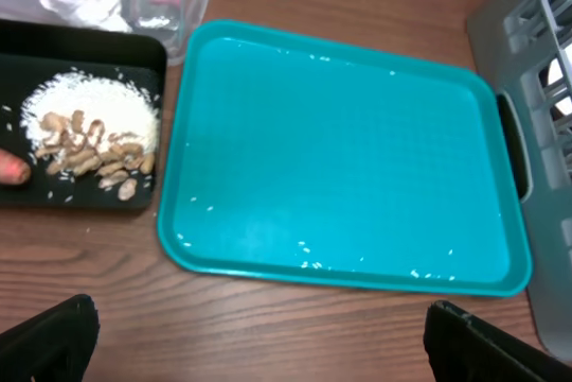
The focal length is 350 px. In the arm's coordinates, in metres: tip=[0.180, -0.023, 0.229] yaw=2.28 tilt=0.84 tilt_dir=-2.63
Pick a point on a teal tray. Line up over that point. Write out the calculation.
Teal tray: pixel (338, 186)
Going straight down, the gripper lands at: (206, 320)
Offset right in the image ≈ 0.138 m
Offset up in the image ≈ 0.142 m
Image right, in the arm's axes = (cos(yaw), sin(yaw)) = (cos(2.28), sin(2.28)) = (-0.651, 0.759)
Image up, in the arm's axes = (-sin(yaw), cos(yaw)) = (-0.759, -0.651)
Move = offset right * image right + offset up * image up = 0.138 * (-0.651, 0.759) + 0.142 * (-0.759, -0.651) = (-0.198, 0.012) m
Target = tip + move = (0.180, -0.023) + (-0.198, 0.012) = (-0.018, -0.011) m
Distance to move = sqrt((-0.198)^2 + 0.012^2) = 0.198 m
Already lined up (within 0.02 m)? 0.198 >= 0.02, so no
